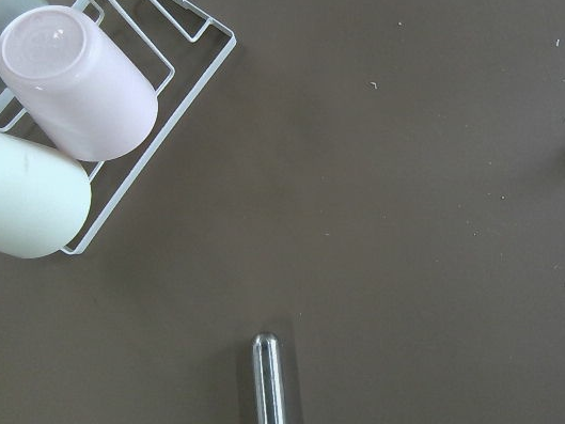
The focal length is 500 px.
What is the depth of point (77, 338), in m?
0.396
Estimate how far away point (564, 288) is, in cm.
42.2
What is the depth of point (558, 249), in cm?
42.7
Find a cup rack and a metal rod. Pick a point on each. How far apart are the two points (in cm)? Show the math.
Cup rack: at (2, 104), depth ≈ 41.7 cm
Metal rod: at (266, 344), depth ≈ 38.9 cm
Difference in the image plane ≈ 29.7 cm
Depth difference = 41.7 - 38.9 = 2.8 cm
Straight-line distance = √(difference in the image plane² + depth difference²) = √(29.7² + 2.8²) = 29.8 cm
